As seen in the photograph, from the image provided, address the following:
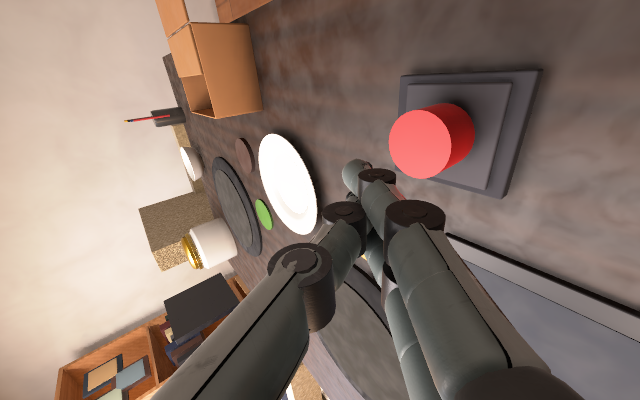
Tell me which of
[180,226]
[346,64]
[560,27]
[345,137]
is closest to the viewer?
[560,27]

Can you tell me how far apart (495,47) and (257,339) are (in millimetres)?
251

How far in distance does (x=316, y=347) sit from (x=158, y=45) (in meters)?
2.43

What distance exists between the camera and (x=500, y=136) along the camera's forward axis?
0.20 m

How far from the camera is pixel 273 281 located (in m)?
0.07

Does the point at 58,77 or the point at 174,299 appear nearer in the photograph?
the point at 58,77

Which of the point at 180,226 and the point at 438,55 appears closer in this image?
the point at 438,55

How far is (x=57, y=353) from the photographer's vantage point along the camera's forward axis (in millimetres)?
2225

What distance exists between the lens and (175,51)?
1.655 feet

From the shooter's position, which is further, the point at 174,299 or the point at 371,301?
the point at 174,299

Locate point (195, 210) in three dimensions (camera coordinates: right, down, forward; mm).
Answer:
(-776, 65, 1564)

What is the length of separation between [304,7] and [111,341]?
3152 mm

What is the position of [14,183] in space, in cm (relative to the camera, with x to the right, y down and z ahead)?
(-212.7, -11.5, 174.7)

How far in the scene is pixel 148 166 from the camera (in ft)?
7.24

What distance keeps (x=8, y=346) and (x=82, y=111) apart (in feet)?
6.47

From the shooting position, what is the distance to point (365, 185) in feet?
0.34

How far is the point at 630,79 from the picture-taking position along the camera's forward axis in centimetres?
14.9

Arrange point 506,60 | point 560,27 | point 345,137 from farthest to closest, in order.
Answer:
point 345,137 → point 506,60 → point 560,27

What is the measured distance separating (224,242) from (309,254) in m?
1.17

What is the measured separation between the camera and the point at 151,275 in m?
2.52

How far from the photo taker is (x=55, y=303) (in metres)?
2.10

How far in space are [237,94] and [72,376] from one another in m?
3.14

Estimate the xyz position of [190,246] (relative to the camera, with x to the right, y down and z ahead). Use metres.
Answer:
(-0.570, 0.205, 1.104)
